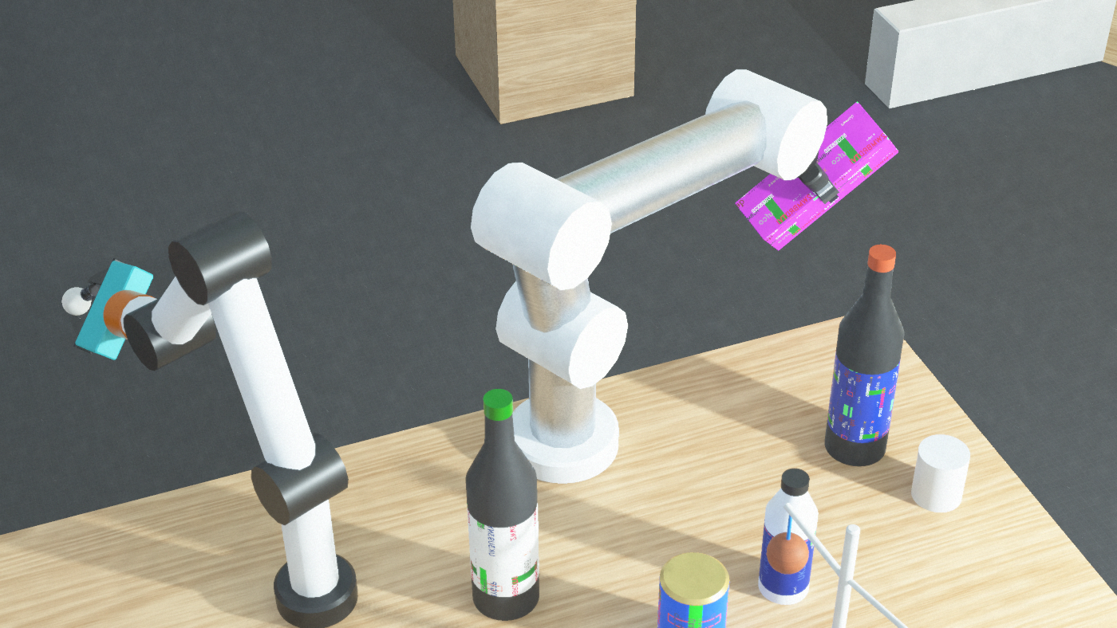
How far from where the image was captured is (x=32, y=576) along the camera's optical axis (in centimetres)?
196.4

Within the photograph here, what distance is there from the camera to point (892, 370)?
2.00 meters

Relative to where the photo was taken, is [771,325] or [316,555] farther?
[771,325]

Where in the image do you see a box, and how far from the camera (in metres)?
[842, 166], 2.296 metres

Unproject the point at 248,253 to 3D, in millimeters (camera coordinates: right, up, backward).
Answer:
(-306, 60, -1689)

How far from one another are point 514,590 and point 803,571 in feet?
1.05

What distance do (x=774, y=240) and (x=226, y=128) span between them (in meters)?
2.00

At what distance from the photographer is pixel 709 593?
5.879 feet

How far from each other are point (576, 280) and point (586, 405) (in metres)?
0.23

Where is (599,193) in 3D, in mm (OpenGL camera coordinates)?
(45, 133, -1884)

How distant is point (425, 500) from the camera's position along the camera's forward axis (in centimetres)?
205.2

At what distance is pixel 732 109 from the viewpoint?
2064 mm

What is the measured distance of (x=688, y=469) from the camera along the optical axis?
2090 mm

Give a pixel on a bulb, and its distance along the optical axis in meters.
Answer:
(79, 299), 2.091 meters

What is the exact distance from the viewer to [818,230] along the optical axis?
3678mm

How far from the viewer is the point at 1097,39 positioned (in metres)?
4.15

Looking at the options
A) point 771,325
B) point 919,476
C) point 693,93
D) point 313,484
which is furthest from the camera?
point 693,93

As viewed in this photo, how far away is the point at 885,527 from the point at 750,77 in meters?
0.57

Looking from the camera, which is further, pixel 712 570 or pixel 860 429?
pixel 860 429
